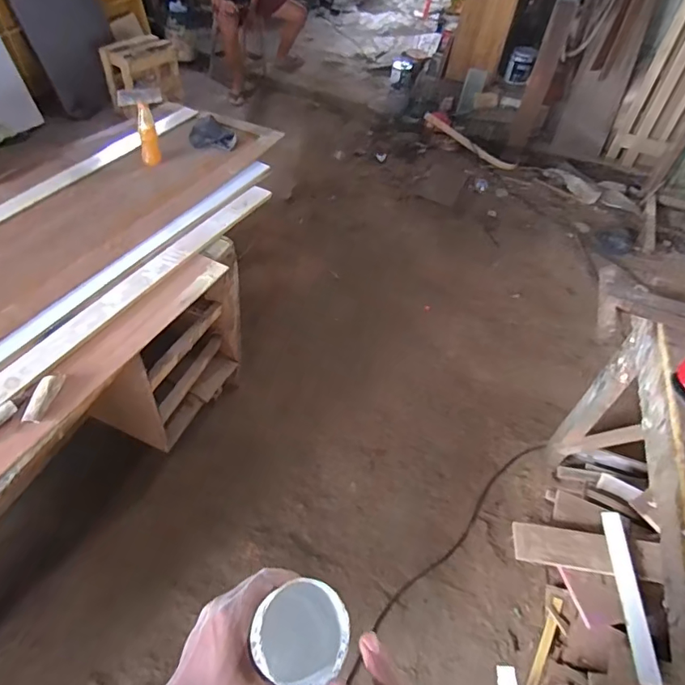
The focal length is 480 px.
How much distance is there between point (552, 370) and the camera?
6.691 feet

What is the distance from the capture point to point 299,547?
153.8 centimetres

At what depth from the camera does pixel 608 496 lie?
5.252 feet

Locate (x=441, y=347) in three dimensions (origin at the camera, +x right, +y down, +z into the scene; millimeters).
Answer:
(424, 17, 2146)

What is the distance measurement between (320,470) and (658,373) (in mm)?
1063

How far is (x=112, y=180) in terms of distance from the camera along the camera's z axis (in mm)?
1388

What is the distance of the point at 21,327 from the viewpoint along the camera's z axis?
39.84 inches

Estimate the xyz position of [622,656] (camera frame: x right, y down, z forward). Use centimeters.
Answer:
(69.0, 77.9, 128.9)

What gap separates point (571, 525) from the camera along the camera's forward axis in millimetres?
1516

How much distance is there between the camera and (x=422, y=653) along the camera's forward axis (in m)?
1.378

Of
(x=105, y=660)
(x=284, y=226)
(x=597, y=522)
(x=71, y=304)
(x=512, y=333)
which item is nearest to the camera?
(x=71, y=304)

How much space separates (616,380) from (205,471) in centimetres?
129.5

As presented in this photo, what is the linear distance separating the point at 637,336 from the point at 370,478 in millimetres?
922

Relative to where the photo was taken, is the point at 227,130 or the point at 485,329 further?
the point at 485,329

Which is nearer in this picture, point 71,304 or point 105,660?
point 71,304

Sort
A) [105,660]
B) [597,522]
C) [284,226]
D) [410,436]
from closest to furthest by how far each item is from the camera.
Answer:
[105,660] < [597,522] < [410,436] < [284,226]

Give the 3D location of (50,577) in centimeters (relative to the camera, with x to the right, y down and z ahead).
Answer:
(-83.2, 66.6, 131.7)

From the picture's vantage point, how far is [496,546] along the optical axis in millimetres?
1570

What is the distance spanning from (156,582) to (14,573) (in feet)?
1.294

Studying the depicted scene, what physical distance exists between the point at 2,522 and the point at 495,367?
71.98 inches

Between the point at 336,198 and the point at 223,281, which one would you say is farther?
the point at 336,198

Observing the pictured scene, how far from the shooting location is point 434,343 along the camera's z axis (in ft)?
7.085

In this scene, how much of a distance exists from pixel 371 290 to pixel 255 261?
1.962 feet
